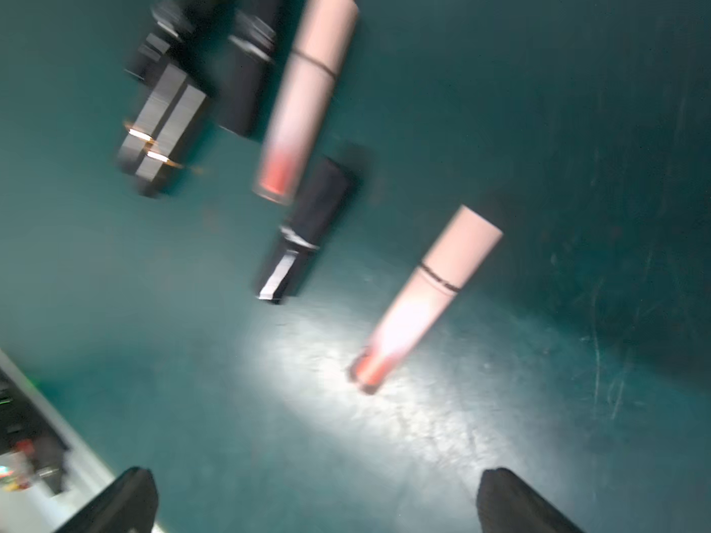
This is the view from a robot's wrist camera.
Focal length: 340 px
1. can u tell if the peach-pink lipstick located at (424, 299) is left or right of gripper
Right, as far as I can tell.
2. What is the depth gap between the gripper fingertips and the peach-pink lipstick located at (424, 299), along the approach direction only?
The peach-pink lipstick located at (424, 299): 73 millimetres.
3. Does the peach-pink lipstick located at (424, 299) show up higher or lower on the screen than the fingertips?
The peach-pink lipstick located at (424, 299) is higher in the image.
